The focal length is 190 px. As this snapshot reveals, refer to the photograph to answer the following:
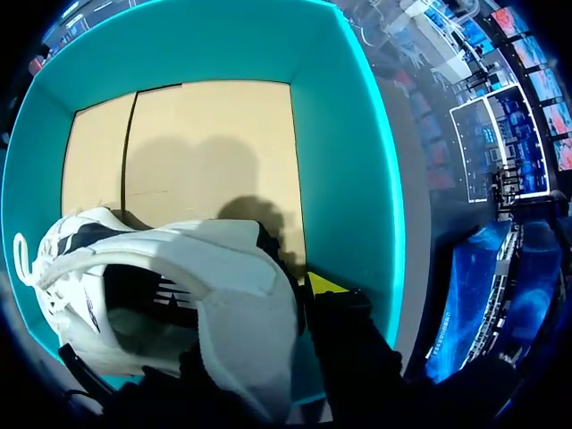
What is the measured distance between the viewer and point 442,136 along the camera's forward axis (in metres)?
0.352

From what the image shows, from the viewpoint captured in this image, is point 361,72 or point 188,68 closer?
point 361,72

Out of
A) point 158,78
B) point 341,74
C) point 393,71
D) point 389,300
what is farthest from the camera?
point 393,71

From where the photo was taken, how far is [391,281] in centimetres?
8.8

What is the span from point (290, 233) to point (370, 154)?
0.134 m

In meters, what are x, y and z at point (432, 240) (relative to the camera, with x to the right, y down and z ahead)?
(0.291, 0.071, 0.304)

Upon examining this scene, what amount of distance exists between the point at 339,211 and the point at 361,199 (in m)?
0.029

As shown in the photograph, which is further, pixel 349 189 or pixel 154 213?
pixel 154 213

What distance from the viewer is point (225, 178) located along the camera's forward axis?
19.3 centimetres

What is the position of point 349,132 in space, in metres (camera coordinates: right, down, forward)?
(0.040, -0.050, 0.118)

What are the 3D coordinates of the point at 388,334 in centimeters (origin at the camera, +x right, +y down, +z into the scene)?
(6.0, 7.8, 8.4)

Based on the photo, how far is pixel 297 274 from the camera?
210 mm

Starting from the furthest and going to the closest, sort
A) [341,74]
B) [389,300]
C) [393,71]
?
[393,71] → [341,74] → [389,300]

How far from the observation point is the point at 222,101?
0.634 feet

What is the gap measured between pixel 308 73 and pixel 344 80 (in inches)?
2.87

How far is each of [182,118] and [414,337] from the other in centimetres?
58.9

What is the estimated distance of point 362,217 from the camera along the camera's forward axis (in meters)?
0.113

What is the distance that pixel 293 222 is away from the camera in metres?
0.213

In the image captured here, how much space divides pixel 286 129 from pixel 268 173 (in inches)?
2.40

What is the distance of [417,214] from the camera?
0.287 m

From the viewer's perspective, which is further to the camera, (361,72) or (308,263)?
(308,263)

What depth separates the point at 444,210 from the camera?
1.067ft

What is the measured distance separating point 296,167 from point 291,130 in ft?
0.154
